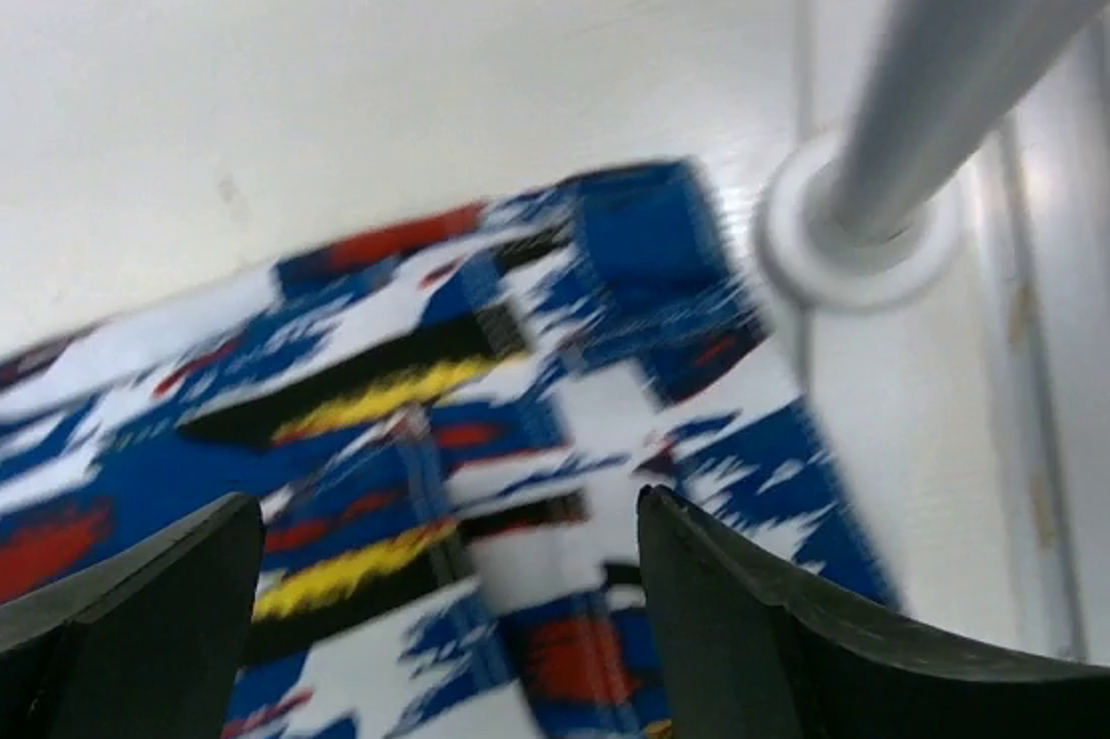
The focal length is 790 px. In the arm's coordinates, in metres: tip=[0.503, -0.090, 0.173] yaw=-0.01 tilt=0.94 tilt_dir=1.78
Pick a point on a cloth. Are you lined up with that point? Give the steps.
Cloth: at (435, 520)
Going straight down, the gripper lands at: (561, 473)
Error right in the image ≈ -0.040 m
Error up in the image ≈ -0.015 m
Image right, in the arm's axes = (cos(yaw), sin(yaw)) = (cos(-0.01), sin(-0.01)) = (1.000, -0.010)
Image up, in the arm's axes = (-sin(yaw), cos(yaw)) = (0.010, 1.000)
Move = error right · image right + error up · image up = -0.040 · (1.000, -0.010) + (-0.015) · (0.010, 1.000) = (-0.040, -0.015) m
Target = tip + move = (0.503, -0.090) + (-0.040, -0.015) = (0.463, -0.105) m
Distance to move = √((-0.040)² + (-0.015)²) = 0.043 m
Lined up (within 0.02 m)? 0.043 ≥ 0.02, so no
